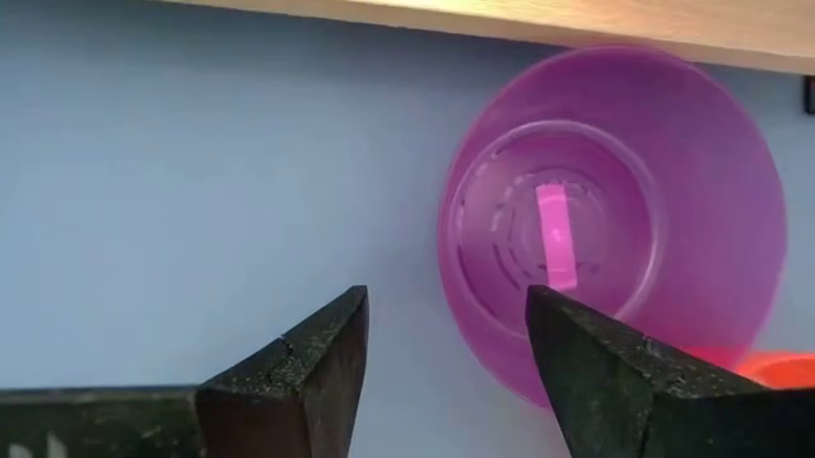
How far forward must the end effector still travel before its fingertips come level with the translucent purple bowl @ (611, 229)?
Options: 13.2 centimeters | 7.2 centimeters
7.2 centimeters

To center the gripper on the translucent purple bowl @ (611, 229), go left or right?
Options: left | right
right

